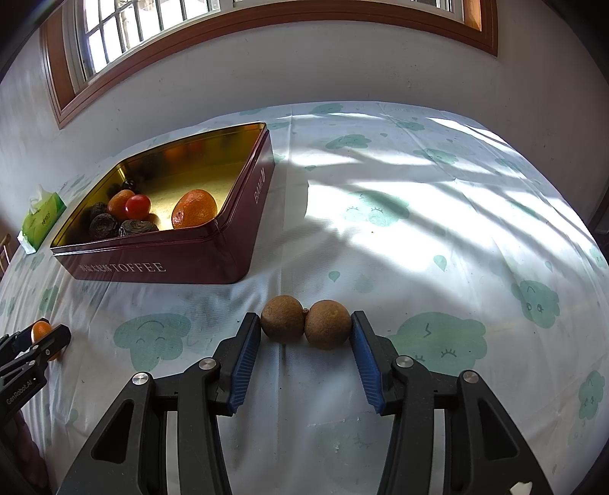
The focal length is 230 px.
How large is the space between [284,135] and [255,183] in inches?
7.19

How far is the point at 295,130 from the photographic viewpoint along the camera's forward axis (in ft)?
1.049

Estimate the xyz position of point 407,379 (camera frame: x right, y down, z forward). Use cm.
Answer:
(3.5, 4.0, 6.5)

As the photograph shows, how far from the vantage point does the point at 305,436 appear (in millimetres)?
88

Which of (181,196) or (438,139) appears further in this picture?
(438,139)

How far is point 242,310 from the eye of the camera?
138 millimetres

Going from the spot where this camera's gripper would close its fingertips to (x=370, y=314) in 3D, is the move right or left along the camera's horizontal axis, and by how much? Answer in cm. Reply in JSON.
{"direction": "right", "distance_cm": 3.8}

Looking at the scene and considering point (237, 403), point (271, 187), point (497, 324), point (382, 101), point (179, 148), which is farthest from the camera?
point (382, 101)

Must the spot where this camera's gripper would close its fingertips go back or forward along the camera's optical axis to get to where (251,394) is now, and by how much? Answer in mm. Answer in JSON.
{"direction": "back", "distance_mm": 25}

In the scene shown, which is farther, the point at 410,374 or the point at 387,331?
the point at 387,331

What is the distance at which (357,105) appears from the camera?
39.4 centimetres

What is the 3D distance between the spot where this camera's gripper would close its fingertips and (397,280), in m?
0.065

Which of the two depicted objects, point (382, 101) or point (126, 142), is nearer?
point (382, 101)

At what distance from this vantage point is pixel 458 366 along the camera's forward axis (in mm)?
99

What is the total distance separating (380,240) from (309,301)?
0.070m

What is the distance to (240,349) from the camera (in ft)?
0.273

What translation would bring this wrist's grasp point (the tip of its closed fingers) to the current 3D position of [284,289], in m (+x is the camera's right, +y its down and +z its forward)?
(-0.012, -0.017, 0.016)

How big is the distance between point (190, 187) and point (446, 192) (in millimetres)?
280

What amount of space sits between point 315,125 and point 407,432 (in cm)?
38.5

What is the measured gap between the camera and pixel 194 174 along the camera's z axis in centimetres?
26.2

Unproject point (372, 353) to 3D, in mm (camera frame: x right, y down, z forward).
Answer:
(26, 35, 81)

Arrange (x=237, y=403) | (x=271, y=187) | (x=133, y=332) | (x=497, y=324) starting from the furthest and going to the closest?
1. (x=271, y=187)
2. (x=133, y=332)
3. (x=497, y=324)
4. (x=237, y=403)

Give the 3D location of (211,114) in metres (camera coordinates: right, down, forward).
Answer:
(-0.256, -0.404, 0.530)

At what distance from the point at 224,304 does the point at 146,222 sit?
0.120 meters

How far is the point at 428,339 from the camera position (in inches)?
4.47

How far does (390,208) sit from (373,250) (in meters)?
0.052

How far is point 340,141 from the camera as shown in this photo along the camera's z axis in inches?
11.03
